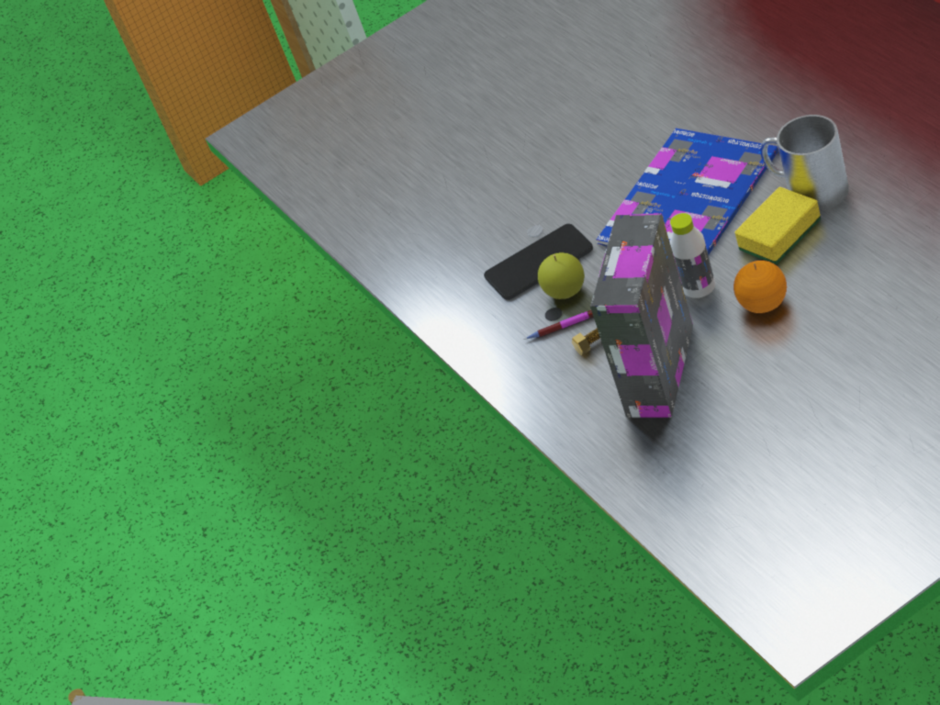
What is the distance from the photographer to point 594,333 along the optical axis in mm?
3012

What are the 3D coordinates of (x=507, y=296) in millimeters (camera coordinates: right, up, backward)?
(53, 79, -3129)

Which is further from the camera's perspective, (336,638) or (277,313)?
(277,313)

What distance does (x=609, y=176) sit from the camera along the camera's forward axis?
3.26m

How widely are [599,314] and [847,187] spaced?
524mm

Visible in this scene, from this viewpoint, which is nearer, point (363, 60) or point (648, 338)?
point (648, 338)

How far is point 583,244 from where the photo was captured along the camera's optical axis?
3161mm

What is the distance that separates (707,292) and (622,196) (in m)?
0.26

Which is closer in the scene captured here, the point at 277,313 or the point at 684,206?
the point at 684,206

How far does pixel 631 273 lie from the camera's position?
2.79m

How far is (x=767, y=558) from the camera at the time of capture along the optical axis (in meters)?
2.68

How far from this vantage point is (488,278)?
3165mm

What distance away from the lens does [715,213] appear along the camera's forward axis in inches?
123.22

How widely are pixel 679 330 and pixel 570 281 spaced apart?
0.674 feet

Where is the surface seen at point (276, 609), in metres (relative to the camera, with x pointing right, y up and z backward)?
(-0.336, -0.446, -3.810)

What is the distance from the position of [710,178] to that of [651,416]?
0.46m

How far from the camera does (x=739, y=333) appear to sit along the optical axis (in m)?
2.96
